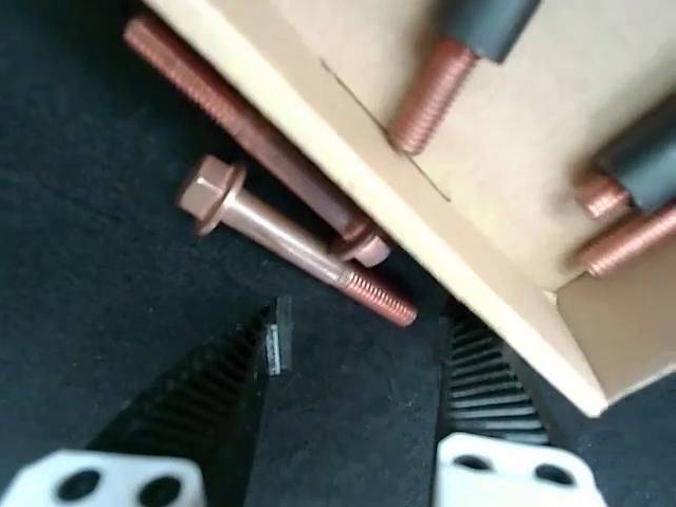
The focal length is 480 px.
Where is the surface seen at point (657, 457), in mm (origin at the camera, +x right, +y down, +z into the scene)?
(102, 65, 156)

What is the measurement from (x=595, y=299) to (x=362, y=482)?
0.331 ft

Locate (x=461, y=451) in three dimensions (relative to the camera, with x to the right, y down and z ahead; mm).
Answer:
(20, 31, 77)

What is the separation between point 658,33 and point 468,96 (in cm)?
3.6

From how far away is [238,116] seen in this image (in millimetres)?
99

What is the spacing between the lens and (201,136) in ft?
0.362

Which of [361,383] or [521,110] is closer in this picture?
[521,110]

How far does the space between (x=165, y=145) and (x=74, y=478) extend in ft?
0.234

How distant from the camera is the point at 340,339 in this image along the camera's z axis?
138 millimetres

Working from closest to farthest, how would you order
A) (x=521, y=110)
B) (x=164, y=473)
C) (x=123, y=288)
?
(x=164, y=473) → (x=521, y=110) → (x=123, y=288)

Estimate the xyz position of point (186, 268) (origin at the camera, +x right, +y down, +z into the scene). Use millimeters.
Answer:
(-41, 4, 129)

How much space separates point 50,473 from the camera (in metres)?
0.071

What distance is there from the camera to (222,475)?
7.9 cm

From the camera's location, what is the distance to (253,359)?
0.103 metres

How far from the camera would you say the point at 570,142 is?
0.336 ft

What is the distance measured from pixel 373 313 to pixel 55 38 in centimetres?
9.9

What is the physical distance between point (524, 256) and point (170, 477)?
90mm

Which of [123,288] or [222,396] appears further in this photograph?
[123,288]

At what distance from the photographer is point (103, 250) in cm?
12.7

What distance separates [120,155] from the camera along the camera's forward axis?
113 mm

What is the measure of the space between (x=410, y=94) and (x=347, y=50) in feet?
0.051

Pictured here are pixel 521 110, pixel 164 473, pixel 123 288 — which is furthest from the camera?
pixel 123 288

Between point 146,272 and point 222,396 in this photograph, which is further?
point 146,272
